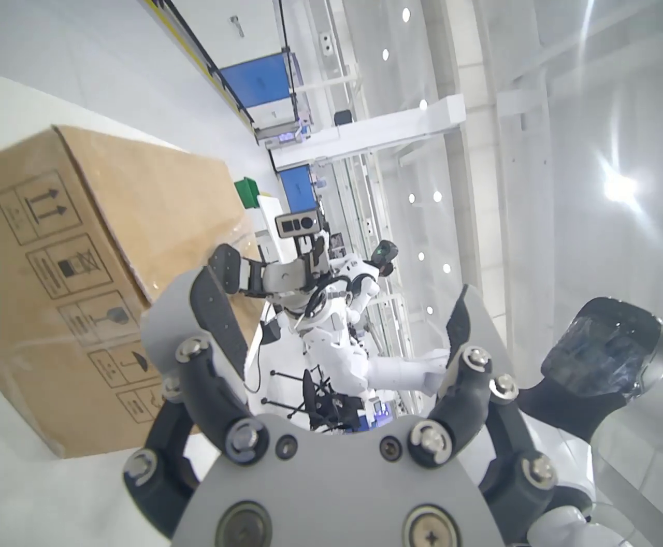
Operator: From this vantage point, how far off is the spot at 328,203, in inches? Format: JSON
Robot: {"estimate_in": 259.4}
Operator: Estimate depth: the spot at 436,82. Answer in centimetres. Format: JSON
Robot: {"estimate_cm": 452.4}
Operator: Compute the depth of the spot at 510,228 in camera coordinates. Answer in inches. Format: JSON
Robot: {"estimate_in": 181.2}
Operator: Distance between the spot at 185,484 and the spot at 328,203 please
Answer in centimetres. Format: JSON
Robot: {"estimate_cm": 680.7}
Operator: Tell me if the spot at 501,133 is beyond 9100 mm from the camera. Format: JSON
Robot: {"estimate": false}
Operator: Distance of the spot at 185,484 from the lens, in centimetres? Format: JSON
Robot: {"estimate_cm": 6.3}
